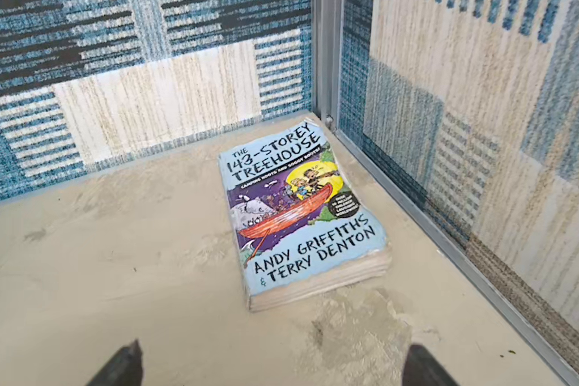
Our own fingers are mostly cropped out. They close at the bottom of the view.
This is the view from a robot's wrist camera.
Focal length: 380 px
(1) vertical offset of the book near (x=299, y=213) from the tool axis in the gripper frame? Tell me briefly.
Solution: It's 0.130 meters down in the gripper's frame.
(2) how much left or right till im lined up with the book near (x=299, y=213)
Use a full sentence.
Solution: The side offset from the fingertips to the book near (x=299, y=213) works out to 0.031 meters to the right.
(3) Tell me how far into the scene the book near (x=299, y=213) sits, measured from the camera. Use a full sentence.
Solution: The camera is separated from the book near (x=299, y=213) by 0.376 meters.
